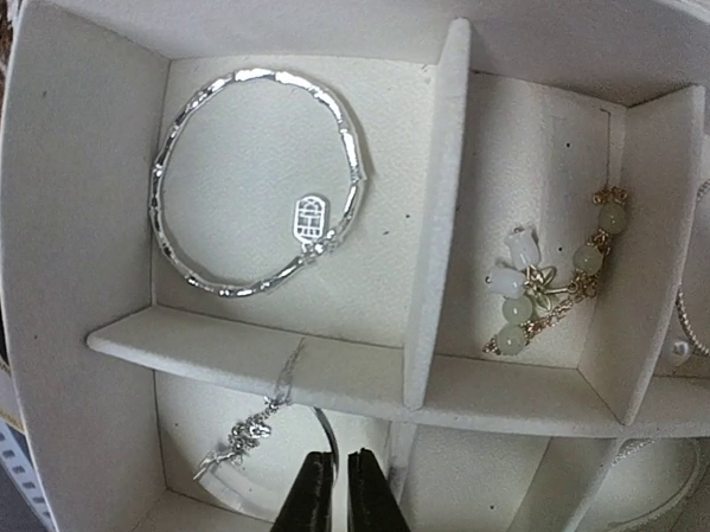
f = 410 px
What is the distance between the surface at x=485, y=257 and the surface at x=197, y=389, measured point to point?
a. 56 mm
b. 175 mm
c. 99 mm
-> c
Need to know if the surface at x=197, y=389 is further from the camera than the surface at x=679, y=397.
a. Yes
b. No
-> a
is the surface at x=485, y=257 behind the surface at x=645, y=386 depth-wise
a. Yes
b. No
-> a
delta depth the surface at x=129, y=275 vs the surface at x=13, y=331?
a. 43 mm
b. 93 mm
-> a
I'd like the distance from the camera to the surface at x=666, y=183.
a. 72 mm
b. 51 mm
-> a
